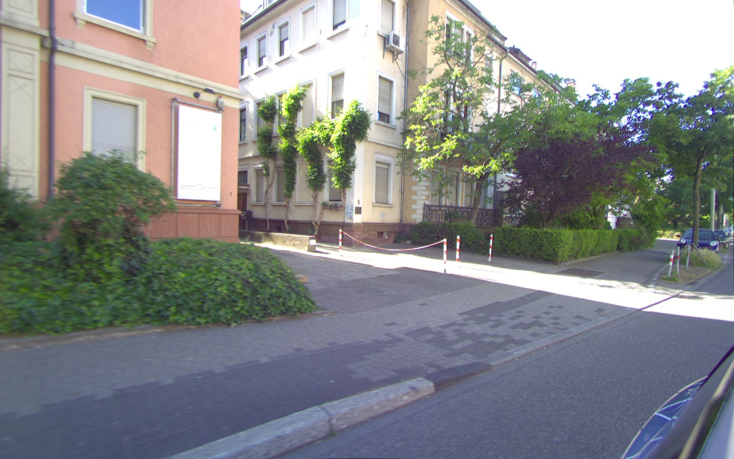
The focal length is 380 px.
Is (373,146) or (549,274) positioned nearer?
(549,274)

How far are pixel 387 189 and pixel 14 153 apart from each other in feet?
43.3

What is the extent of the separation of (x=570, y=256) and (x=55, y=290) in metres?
14.3

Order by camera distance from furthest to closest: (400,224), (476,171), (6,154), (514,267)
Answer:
(400,224) → (476,171) → (514,267) → (6,154)

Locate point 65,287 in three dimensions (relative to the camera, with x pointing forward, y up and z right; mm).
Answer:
(4743, -744, -3703)

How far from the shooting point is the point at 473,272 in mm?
10370

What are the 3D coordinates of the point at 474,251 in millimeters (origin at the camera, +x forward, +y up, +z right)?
(15206, -1029, 4527)

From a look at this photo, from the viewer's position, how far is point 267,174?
20.8 meters

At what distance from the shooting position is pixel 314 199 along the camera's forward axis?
58.6 ft

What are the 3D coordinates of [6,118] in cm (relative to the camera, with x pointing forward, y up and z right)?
(790, 213, -741)

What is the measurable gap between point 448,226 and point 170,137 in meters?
10.8

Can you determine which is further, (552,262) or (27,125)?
(552,262)

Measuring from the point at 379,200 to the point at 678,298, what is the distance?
37.5ft

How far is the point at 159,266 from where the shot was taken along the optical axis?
204 inches

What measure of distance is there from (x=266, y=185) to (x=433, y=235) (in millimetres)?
10012

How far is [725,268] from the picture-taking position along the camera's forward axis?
1457cm

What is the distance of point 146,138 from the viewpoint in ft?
34.2

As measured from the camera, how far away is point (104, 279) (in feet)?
16.5

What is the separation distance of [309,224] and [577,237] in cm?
1146

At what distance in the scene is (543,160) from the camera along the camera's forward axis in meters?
13.6

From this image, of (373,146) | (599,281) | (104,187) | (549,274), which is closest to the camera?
(104,187)

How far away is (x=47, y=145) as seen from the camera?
8950 mm

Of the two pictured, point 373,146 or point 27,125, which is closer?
point 27,125
